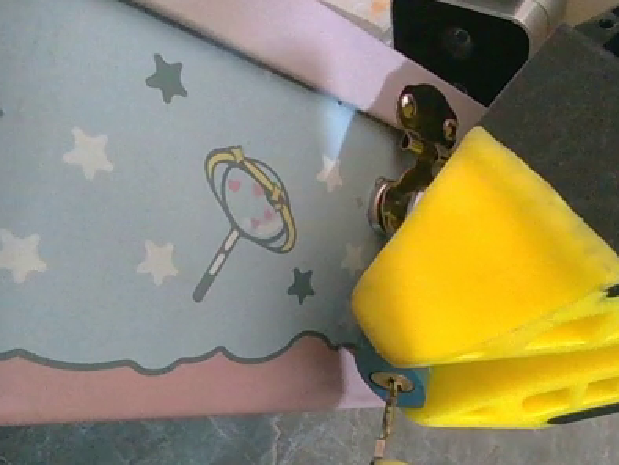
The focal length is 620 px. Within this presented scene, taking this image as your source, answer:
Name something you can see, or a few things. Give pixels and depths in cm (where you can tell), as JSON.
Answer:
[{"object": "pastel blue-pink cartoon tin", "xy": [98, 208], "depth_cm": 8.4}, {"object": "thin pale key", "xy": [385, 429]}, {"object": "brass clasp", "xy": [415, 146], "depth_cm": 12.8}, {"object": "teal-blue padlock", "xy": [380, 363], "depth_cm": 10.7}]

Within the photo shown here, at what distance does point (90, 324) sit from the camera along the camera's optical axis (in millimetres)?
83

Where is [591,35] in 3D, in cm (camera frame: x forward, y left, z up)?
(11.4, -5.3, 3.7)

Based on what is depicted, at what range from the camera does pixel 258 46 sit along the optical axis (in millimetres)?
101

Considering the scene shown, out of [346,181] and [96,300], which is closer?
[96,300]

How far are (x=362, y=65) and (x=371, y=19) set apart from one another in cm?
74.1

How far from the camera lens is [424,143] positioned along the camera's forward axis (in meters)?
0.129

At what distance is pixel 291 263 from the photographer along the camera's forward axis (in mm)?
105

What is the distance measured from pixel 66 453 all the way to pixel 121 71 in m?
0.136

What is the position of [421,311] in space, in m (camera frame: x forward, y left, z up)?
(0.094, -0.017, -0.012)

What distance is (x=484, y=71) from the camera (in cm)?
16.7

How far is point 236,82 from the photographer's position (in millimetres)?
98

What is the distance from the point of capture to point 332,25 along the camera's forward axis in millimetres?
112

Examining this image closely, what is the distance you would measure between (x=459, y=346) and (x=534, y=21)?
0.096 metres

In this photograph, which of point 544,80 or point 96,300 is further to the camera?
point 544,80

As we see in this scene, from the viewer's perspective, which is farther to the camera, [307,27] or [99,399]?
[307,27]

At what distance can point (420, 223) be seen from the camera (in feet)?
0.317
